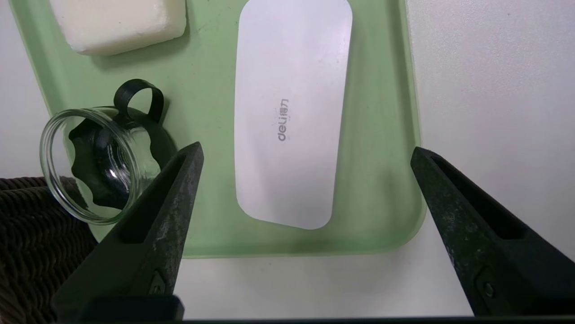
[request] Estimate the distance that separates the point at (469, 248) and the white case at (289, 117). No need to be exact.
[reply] I get 10 centimetres.
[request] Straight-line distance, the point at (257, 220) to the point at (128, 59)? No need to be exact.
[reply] I'd say 15 centimetres.
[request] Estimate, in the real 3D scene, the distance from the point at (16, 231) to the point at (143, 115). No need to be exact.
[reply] I'd say 11 centimetres.
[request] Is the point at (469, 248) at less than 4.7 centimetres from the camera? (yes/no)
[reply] no
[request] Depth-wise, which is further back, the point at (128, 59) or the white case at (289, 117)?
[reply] The point at (128, 59) is the farther one.
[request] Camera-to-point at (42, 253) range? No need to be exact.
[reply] Somewhere near 20 centimetres.
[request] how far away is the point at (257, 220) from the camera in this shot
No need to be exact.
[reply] It's roughly 21 centimetres from the lens.
